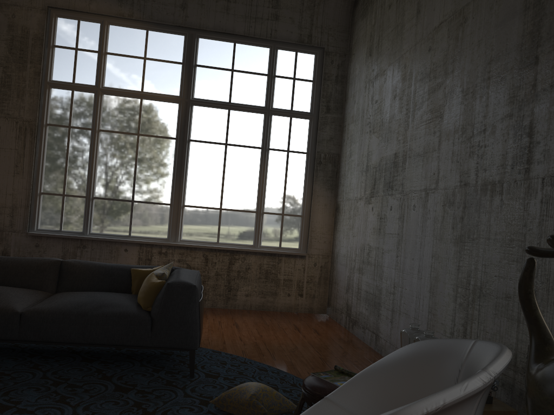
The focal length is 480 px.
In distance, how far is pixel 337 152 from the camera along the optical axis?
7.87 metres

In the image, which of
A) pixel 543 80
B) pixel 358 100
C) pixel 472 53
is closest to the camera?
pixel 543 80

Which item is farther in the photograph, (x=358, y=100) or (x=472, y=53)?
(x=358, y=100)

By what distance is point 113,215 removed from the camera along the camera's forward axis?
7.37 m

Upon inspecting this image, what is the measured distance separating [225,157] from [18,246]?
11.0 feet

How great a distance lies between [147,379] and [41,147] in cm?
466

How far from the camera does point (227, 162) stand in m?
7.65

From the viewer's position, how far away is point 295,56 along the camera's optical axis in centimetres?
781

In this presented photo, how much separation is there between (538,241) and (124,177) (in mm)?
5931

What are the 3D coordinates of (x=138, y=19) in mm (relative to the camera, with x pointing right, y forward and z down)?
(-2126, 7346, -3117)

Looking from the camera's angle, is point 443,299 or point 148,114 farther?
point 148,114

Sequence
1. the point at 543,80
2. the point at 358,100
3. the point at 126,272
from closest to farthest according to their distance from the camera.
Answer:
the point at 543,80 → the point at 126,272 → the point at 358,100

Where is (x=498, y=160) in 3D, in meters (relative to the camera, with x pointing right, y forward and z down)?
(1.68, 3.65, -0.47)

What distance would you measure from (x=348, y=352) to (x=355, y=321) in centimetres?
100

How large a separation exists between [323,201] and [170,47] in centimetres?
343

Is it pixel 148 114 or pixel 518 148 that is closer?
pixel 518 148

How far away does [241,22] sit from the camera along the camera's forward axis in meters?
7.59

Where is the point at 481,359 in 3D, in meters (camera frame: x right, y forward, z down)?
(0.76, 1.79, 0.51)

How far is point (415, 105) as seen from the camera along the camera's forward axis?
204 inches

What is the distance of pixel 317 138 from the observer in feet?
25.7

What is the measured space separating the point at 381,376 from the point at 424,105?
3.54 meters

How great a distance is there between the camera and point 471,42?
4.17 meters

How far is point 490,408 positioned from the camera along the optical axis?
9.90ft
